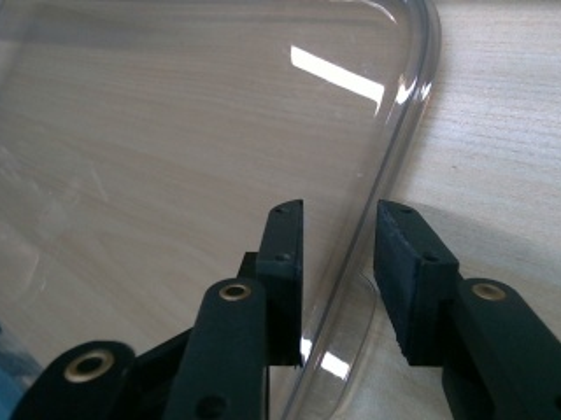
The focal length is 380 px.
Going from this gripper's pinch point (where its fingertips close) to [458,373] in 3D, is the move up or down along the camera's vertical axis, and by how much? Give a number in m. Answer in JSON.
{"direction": "down", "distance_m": 0.021}

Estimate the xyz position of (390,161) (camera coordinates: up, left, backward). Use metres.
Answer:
(0.015, -0.034, -0.116)

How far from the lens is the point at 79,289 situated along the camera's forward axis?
180 mm

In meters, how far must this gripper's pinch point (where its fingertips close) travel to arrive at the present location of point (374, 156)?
0.028

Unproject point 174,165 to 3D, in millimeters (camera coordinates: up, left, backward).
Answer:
(19, 45, -168)

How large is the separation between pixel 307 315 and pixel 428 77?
0.082 meters

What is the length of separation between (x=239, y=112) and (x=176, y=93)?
4.2 cm

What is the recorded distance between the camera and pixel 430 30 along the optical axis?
0.391 feet

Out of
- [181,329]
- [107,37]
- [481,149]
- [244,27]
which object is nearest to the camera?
[481,149]

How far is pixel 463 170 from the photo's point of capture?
0.340 feet

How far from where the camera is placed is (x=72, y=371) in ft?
0.200

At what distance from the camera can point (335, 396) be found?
107mm

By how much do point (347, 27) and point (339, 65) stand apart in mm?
16

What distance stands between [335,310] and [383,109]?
66 mm

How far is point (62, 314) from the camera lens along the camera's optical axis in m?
0.182

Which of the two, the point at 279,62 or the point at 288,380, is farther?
the point at 279,62

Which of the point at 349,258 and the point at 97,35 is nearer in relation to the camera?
the point at 349,258

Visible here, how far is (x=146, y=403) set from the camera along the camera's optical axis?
6.5cm

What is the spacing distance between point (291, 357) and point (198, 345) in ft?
0.087

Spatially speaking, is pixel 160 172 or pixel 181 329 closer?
pixel 181 329

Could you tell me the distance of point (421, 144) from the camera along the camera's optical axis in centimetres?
11.2

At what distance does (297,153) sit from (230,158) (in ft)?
0.099

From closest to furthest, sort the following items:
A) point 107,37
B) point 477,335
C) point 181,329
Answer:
1. point 477,335
2. point 181,329
3. point 107,37

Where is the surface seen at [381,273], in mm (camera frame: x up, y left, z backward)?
(-15, -23, -87)

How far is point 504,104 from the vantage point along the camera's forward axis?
0.335 feet

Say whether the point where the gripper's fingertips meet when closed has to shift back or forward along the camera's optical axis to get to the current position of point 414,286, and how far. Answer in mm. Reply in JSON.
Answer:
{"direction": "back", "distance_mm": 45}

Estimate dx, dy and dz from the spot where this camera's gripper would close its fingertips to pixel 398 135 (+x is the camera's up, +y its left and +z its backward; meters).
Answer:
(0.030, -0.020, -0.005)
